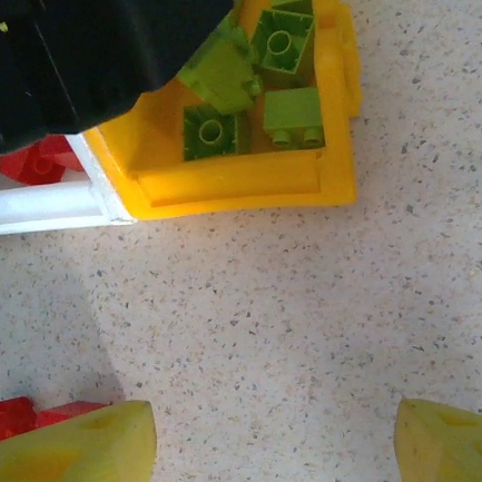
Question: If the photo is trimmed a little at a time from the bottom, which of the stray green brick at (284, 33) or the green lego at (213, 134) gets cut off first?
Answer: the green lego

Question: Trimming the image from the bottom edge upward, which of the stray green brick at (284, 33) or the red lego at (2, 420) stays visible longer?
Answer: the stray green brick

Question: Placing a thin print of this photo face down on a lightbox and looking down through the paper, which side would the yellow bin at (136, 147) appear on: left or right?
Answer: right

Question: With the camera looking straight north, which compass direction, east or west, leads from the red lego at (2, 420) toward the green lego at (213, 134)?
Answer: east

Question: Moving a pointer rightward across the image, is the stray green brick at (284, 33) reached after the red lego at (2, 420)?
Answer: yes

